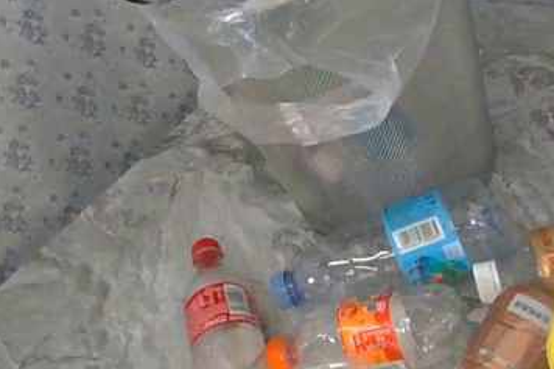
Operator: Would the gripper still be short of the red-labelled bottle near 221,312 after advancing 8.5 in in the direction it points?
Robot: yes
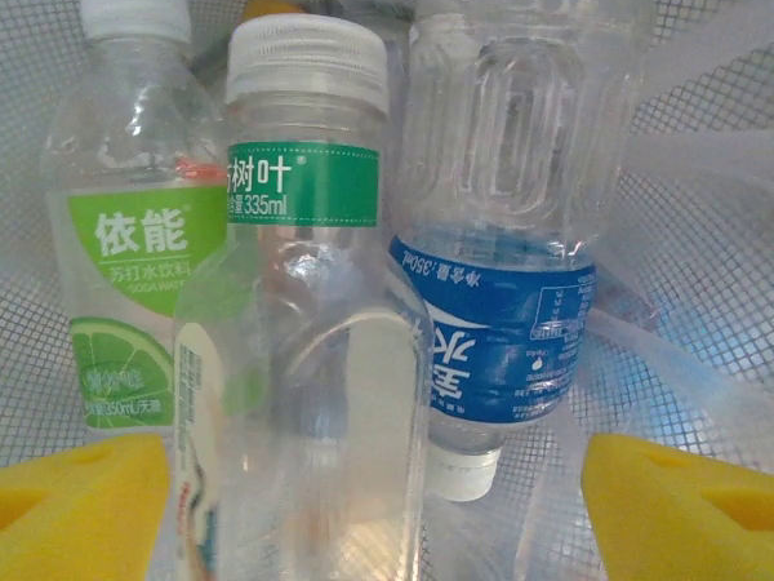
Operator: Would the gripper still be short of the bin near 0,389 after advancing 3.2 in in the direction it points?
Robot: yes
